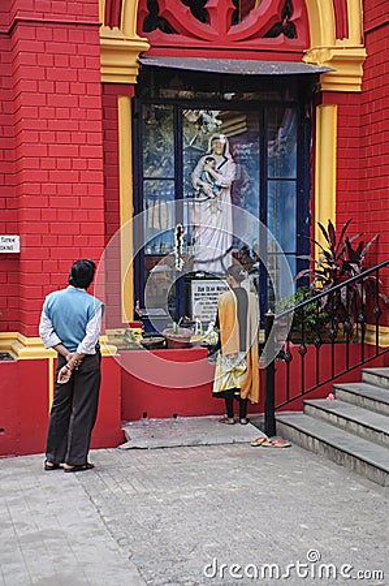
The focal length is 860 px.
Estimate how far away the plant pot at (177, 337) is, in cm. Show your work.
Endpoints: (163, 335), (192, 335)
Physical size ≈ 30.3 cm
Size in the image = 192 - 163 = 29 px
Distance = focal length · physical size / size in the image = 860 · 30.3 / 29 = 898.6 cm
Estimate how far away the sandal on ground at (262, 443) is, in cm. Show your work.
Endpoints: (251, 443), (271, 442)
Physical size ≈ 19.1 cm
Size in the image = √((271 - 251)² + (443 - 442)²) = 20 px
Distance = focal length · physical size / size in the image = 860 · 19.1 / 20 = 821.3 cm
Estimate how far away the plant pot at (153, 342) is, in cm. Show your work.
Endpoints: (140, 344), (166, 341)
Physical size ≈ 26.5 cm
Size in the image = √((166 - 140)² + (344 - 341)²) = 26 px
Distance = focal length · physical size / size in the image = 860 · 26.5 / 26 = 876.5 cm
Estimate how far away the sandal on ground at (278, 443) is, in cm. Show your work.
Endpoints: (261, 443), (291, 444)
Physical size ≈ 28.1 cm
Size in the image = √((291 - 261)² + (444 - 443)²) = 30 px
Distance = focal length · physical size / size in the image = 860 · 28.1 / 30 = 805.5 cm
